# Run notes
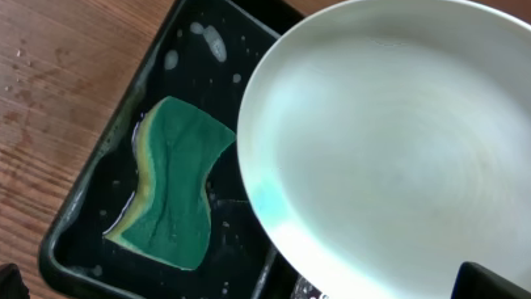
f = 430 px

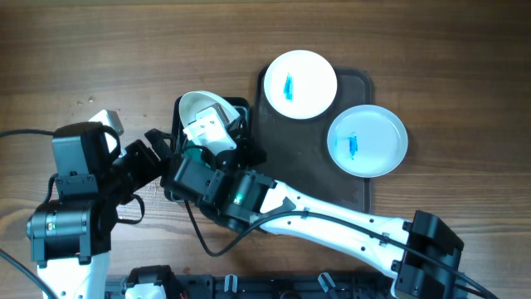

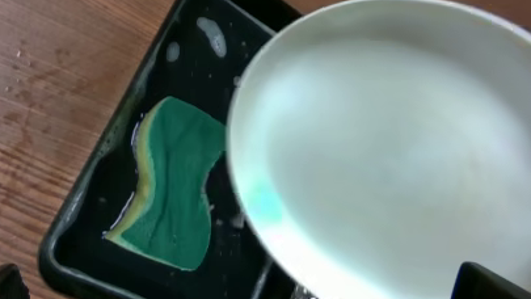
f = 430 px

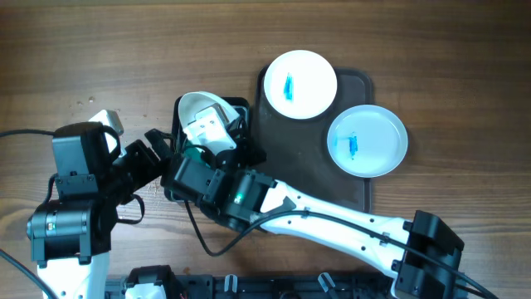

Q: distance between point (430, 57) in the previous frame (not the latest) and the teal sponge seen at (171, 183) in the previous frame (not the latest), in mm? 200 mm
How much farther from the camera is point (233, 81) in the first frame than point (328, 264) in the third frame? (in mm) 103 mm
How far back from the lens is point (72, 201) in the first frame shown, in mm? 299 mm
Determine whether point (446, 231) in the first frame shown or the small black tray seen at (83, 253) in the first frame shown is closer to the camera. point (446, 231) in the first frame shown
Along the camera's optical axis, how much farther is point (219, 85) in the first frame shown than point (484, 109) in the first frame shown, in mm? 166 mm
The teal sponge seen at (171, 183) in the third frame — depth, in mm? 315 mm
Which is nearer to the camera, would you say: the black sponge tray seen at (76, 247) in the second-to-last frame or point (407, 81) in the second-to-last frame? point (407, 81) in the second-to-last frame
